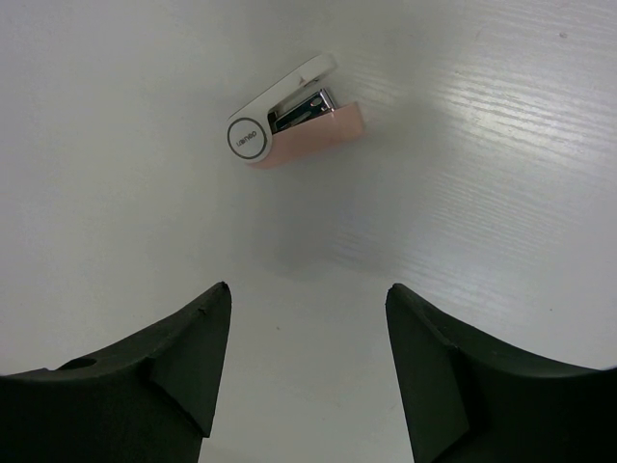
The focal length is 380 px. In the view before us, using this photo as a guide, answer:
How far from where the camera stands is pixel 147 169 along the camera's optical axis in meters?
0.24

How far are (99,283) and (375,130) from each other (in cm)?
23.5

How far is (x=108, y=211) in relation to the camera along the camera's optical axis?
0.26 metres

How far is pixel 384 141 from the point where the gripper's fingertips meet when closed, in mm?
97

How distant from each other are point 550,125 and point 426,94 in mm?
61

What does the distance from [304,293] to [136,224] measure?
0.410 feet

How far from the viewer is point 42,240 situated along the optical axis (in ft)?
0.94

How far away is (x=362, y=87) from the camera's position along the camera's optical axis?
19.4 cm

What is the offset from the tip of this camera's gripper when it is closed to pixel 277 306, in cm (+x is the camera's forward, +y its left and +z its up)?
(11.0, 2.3, -2.6)

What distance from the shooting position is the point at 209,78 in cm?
21.0

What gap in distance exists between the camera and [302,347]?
26.8 centimetres

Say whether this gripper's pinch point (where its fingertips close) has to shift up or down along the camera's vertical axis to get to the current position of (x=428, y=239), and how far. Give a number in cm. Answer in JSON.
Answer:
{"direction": "up", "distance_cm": 2.0}

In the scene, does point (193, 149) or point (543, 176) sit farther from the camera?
point (193, 149)

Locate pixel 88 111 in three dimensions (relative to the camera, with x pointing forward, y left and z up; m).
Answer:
(0.235, 0.142, 0.078)

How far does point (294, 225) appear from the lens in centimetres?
23.2

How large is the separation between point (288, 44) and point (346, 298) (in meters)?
0.15

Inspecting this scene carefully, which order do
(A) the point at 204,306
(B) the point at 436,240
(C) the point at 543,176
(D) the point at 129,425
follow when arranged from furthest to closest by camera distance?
(B) the point at 436,240
(C) the point at 543,176
(A) the point at 204,306
(D) the point at 129,425

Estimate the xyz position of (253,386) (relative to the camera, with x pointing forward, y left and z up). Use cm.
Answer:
(29.4, 4.9, -11.7)

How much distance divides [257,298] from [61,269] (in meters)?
0.16

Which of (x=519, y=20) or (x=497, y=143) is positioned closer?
(x=519, y=20)

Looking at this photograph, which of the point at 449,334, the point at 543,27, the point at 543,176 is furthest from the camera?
the point at 543,176

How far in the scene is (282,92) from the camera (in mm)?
179

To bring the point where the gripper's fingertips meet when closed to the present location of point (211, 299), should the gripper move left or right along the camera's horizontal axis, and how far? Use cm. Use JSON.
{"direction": "left", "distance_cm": 3.1}

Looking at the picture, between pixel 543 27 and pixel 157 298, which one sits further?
pixel 157 298

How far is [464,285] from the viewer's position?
8.75 inches

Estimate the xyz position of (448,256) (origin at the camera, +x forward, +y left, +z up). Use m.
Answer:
(0.217, -0.076, -0.011)

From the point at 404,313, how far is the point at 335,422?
0.676ft
